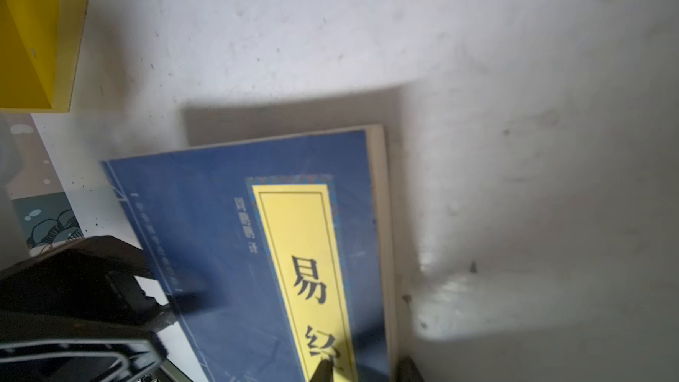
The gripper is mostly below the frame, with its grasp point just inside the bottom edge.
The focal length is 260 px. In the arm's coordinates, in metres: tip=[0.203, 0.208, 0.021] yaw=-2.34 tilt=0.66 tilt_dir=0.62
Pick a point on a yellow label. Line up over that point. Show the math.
Yellow label: at (295, 210)
Spot straight below the gripper: (364, 372)
Error right in the picture ≈ -0.017 m
Error up in the picture ≈ 0.057 m
Picture right, in the arm's axes = (cos(yaw), sin(yaw)) = (cos(-2.34), sin(-2.34)) = (-0.696, -0.718)
Picture up, in the arm's axes = (-sin(yaw), cos(yaw)) = (0.718, -0.696)
Move = error right × picture right + error up × picture up = -0.017 × (-0.696, -0.718) + 0.057 × (0.718, -0.696) = (0.053, -0.027) m
New position = tip + move = (0.203, 0.208) + (0.053, -0.027) = (0.256, 0.181) m
Distance to move = √(0.053² + (-0.027)²) = 0.059 m
Lined up to begin with (within 0.02 m)? 0.059 ≥ 0.02, so no
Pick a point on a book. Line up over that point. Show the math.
Book: at (261, 221)
Spot straight below the gripper: (364, 372)
Error right in the picture ≈ -0.032 m
Error up in the picture ≈ 0.052 m
Picture right, in the arm's axes = (cos(yaw), sin(yaw)) = (cos(-2.34), sin(-2.34)) = (-0.696, -0.718)
Picture up, in the arm's axes = (-sin(yaw), cos(yaw)) = (0.718, -0.696)
Move = error right × picture right + error up × picture up = -0.032 × (-0.696, -0.718) + 0.052 × (0.718, -0.696) = (0.060, -0.013) m
New position = tip + move = (0.203, 0.208) + (0.060, -0.013) = (0.263, 0.195) m
Distance to move = √(0.060² + (-0.013)²) = 0.061 m
Lined up to begin with (within 0.02 m)? 0.061 ≥ 0.02, so no
